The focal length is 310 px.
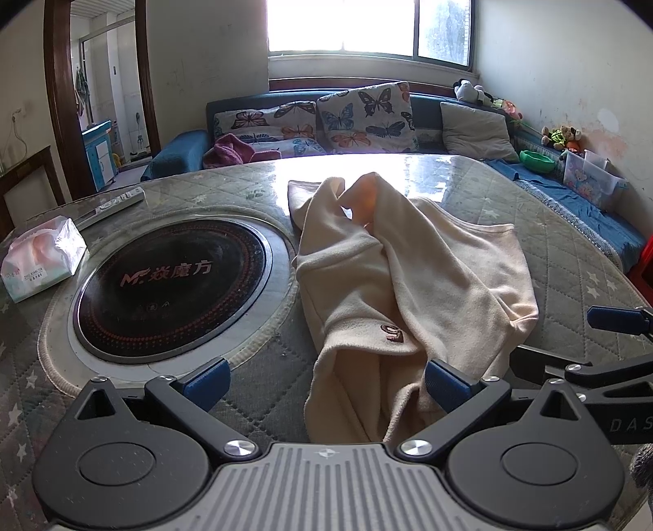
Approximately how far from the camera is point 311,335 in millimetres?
214

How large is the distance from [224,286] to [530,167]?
2.186 metres

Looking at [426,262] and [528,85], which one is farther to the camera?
[528,85]

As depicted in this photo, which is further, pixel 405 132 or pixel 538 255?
pixel 405 132

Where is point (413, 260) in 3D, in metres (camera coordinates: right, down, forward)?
(0.075, -0.024, 0.261)

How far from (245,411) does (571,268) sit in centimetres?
39.0

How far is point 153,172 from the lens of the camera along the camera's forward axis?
103.9cm

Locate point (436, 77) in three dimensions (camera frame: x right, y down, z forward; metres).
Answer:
(1.027, -2.014, 2.271)

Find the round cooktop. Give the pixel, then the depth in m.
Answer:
(172, 282), 0.278 m

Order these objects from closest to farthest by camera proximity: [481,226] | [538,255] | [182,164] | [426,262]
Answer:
[426,262] < [538,255] < [481,226] < [182,164]

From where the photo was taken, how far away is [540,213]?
0.411 metres

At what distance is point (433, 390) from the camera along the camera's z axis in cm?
12.4

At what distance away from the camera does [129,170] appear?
2.814 meters

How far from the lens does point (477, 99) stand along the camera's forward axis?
1.843 m

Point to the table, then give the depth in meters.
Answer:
(563, 229), 0.377 meters

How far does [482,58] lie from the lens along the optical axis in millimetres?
2105

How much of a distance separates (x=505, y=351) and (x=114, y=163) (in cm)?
381.9

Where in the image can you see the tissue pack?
(41, 257)

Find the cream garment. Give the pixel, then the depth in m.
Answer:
[408, 286], 0.233 m

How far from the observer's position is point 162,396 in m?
0.081

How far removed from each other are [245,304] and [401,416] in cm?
16.4
